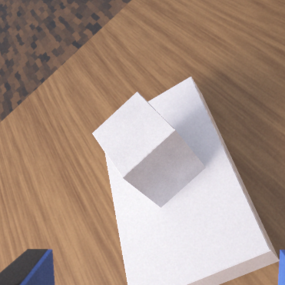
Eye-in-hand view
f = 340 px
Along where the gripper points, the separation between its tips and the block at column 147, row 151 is 11.1 cm.
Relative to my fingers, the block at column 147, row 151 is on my left.
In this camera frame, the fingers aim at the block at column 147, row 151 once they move up.
